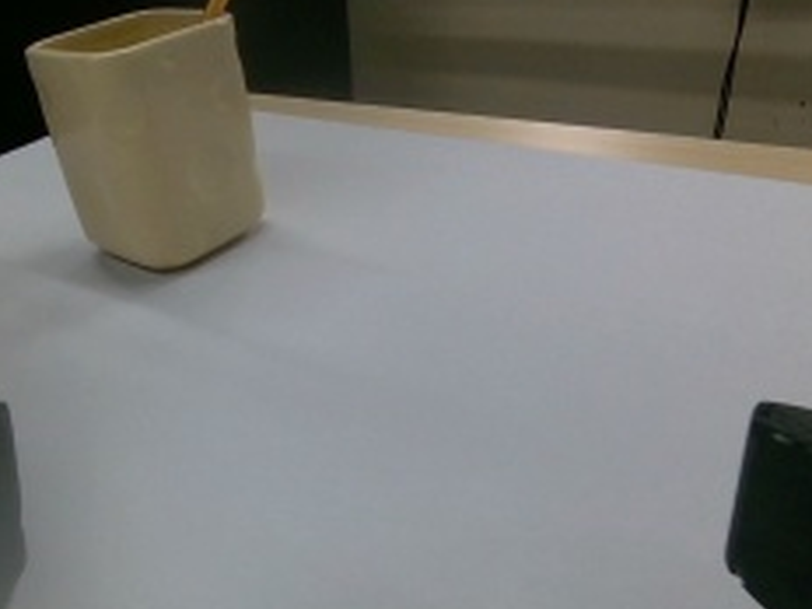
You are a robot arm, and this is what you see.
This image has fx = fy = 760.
In this image, is the cream square cup at (141, 82) narrower than 2 inches? Yes or no? Answer: no
